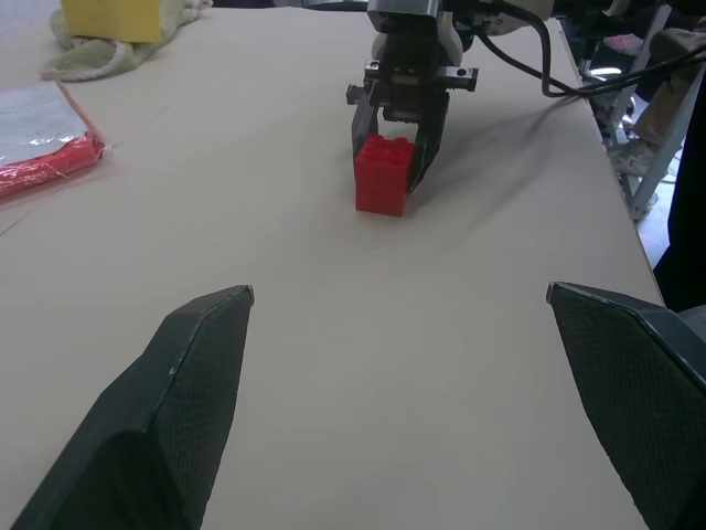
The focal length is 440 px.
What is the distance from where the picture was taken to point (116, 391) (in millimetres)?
61

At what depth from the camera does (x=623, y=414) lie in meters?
0.074

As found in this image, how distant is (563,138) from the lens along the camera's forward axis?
35.1cm

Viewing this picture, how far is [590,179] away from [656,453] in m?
0.284

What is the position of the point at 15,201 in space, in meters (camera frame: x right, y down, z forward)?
(-0.242, -0.047, 0.309)

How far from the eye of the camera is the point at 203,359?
71 millimetres

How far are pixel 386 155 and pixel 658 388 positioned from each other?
220 mm

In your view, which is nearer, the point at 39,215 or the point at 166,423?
the point at 166,423

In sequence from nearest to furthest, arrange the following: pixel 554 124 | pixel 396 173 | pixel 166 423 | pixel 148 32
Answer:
pixel 166 423 < pixel 396 173 < pixel 554 124 < pixel 148 32

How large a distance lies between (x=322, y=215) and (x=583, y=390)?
0.696ft

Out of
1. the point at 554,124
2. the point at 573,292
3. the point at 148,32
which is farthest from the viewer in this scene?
the point at 148,32

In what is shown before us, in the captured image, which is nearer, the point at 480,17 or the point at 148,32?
the point at 480,17

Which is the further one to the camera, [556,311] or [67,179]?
[67,179]

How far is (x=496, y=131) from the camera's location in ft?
1.186

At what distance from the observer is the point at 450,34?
0.279 m

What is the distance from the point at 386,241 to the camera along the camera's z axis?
0.260 metres

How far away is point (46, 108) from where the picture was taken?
392 mm

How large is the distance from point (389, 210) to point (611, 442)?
212 millimetres

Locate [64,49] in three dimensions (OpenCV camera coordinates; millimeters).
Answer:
(-383, -290, 571)

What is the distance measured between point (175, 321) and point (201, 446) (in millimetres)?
21

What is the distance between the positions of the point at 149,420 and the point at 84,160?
337 mm

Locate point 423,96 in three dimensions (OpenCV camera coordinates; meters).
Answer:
(0.046, -0.113, 0.287)

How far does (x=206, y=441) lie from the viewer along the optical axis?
0.232 ft
